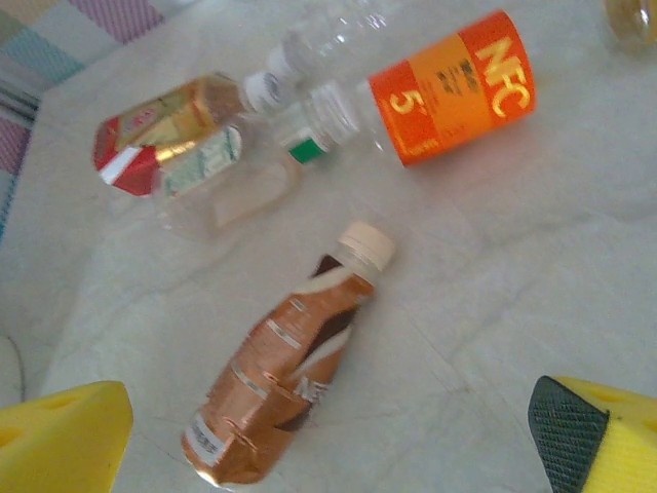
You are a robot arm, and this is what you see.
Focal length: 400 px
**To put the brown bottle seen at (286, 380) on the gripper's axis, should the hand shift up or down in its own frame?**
Down.

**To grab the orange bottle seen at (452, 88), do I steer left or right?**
Right.

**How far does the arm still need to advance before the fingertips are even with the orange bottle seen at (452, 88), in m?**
0.153m.

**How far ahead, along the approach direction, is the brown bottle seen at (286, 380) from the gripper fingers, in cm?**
9.2cm.

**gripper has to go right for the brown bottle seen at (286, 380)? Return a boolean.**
False

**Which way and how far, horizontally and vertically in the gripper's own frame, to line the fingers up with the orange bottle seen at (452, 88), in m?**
Right 0.063m, up 0.055m.

